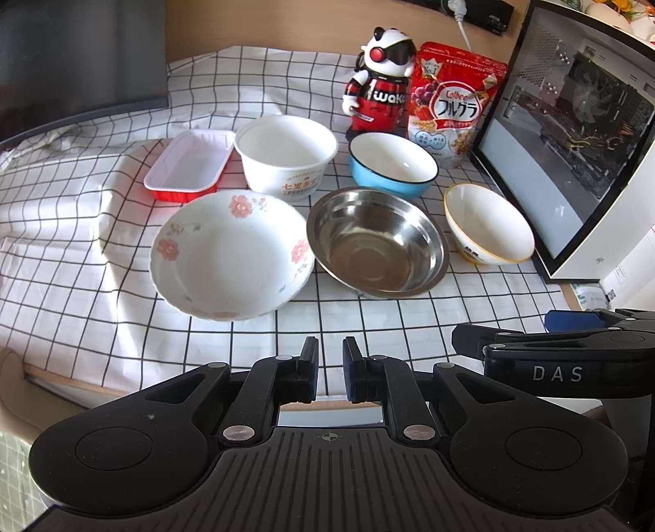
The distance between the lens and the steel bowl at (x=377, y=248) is 0.407 m.
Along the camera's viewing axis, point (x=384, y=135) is 0.465 m out.
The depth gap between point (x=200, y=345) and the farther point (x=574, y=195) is 0.055 m.
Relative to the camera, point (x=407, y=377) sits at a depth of 0.088 m.
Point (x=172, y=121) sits 0.487 m from the camera.
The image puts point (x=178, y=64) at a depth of 0.422 m.
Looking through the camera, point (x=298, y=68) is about 0.507 m away.
